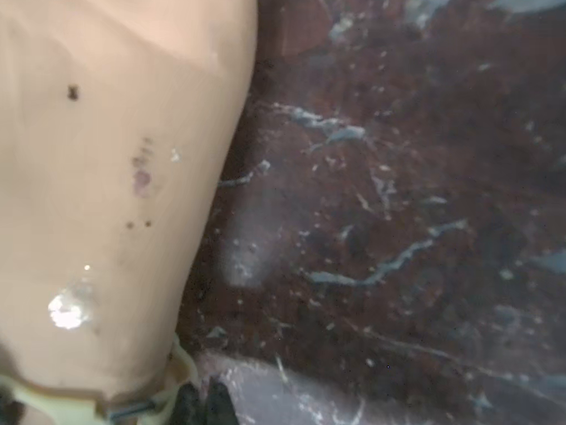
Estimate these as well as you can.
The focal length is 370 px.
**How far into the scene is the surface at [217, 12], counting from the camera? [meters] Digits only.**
0.069

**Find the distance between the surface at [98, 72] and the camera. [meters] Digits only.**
0.064

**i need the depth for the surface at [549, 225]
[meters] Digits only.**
0.092

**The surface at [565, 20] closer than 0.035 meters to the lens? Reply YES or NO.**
NO

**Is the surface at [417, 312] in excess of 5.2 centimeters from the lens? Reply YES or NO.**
YES

